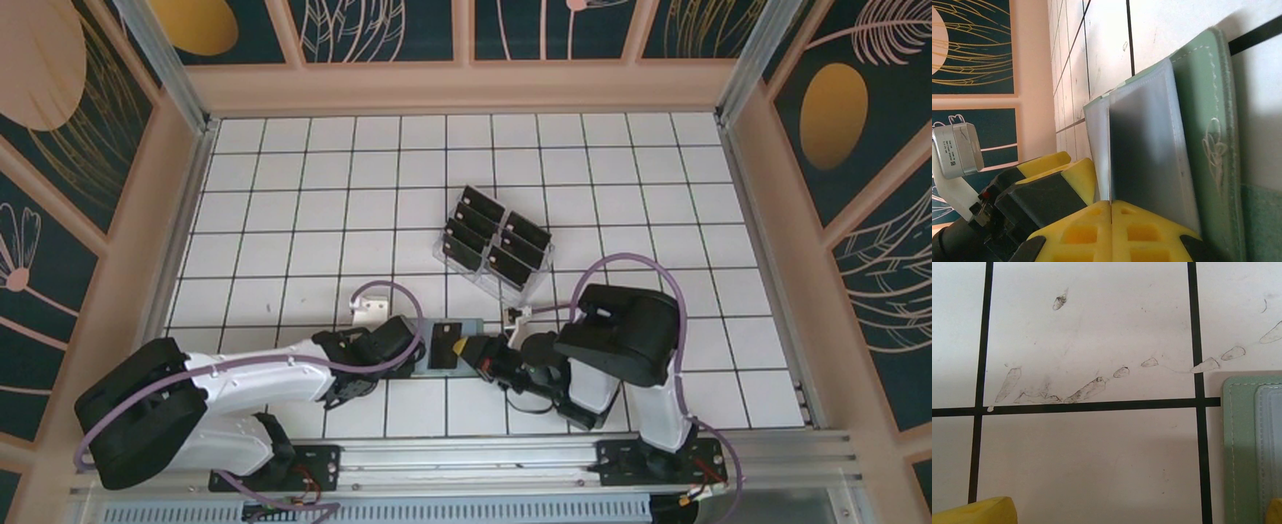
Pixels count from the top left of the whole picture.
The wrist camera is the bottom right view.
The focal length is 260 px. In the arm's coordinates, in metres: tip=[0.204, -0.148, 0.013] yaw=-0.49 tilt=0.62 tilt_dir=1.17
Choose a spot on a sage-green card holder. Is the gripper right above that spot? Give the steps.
Sage-green card holder: at (1244, 469)
Where the gripper would land: (1142, 505)
Error right in the picture ≈ 0.042 m
Error up in the picture ≈ 0.015 m
Picture right, in the arm's axes = (cos(yaw), sin(yaw)) = (cos(-0.49), sin(-0.49)) = (0.882, -0.471)
Picture up, in the arm's axes = (-sin(yaw), cos(yaw)) = (0.471, 0.882)
Move = error right · picture right + error up · picture up = 0.042 · (0.882, -0.471) + 0.015 · (0.471, 0.882) = (0.044, -0.007) m
New position = tip + move = (0.204, -0.148) + (0.044, -0.007) = (0.248, -0.155) m
Distance to move = √(0.044² + (-0.007)²) = 0.045 m
Lined up (within 0.02 m)? 0.045 ≥ 0.02, so no
